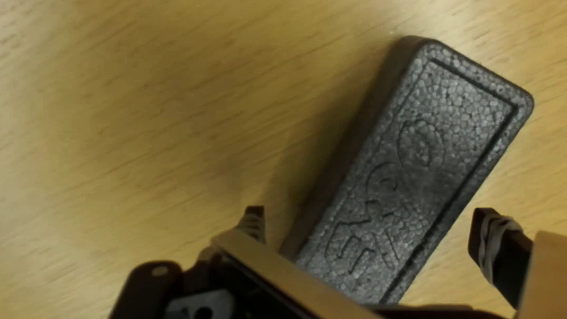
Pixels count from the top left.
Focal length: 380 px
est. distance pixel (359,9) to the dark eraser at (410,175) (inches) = 2.6
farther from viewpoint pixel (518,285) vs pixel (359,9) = pixel (359,9)
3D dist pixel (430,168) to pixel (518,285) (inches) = 1.9
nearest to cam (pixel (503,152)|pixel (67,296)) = pixel (503,152)
